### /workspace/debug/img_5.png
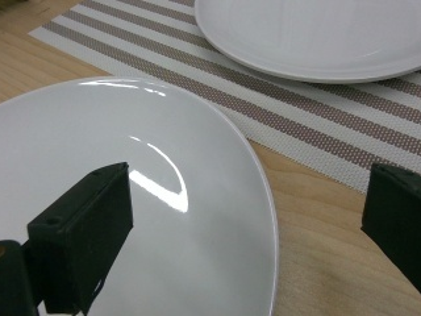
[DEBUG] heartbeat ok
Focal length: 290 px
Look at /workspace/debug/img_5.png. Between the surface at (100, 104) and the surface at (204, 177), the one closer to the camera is the surface at (204, 177).
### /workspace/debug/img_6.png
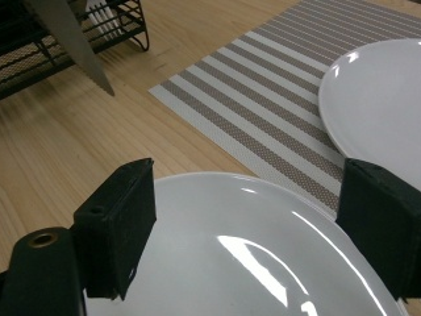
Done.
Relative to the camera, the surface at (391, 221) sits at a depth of 7.0 cm.
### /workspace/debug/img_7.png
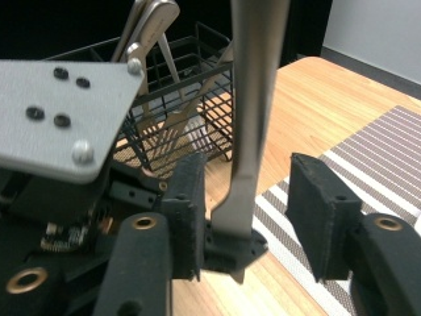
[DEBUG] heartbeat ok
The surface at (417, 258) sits 5.3 cm from the camera.
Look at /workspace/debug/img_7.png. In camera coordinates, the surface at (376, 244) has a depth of 5.8 cm.
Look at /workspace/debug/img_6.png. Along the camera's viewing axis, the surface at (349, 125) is 22.4 cm out.
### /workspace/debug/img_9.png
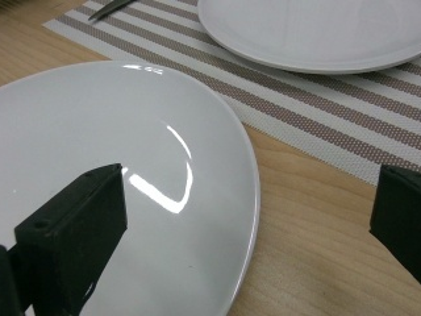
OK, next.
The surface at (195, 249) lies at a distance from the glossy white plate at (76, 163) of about 9.2 cm.
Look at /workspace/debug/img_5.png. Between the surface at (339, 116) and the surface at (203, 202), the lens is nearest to the surface at (203, 202).
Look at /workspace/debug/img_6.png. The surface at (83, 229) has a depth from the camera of 6.5 cm.
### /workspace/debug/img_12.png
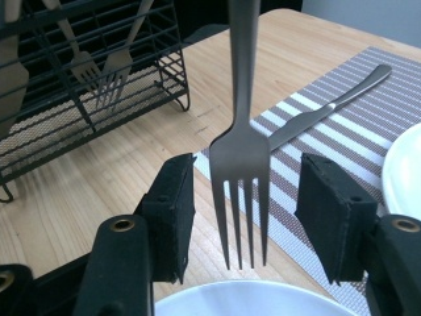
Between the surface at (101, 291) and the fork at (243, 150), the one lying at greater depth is the fork at (243, 150).
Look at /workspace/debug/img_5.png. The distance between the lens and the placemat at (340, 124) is 16.9 cm.
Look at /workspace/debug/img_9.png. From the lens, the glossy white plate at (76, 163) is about 17.3 cm away.
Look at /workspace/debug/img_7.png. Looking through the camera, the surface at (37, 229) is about 11.4 cm away.
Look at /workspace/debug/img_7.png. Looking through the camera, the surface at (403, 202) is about 28.7 cm away.
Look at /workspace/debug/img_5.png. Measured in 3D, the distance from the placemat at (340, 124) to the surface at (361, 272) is 8.6 cm.
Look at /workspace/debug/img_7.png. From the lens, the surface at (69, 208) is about 11.3 cm away.
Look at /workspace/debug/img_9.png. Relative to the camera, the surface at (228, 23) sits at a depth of 24.3 cm.
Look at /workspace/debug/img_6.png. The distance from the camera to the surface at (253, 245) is 17.4 cm.
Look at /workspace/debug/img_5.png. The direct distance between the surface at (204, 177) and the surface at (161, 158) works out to 3.0 cm.
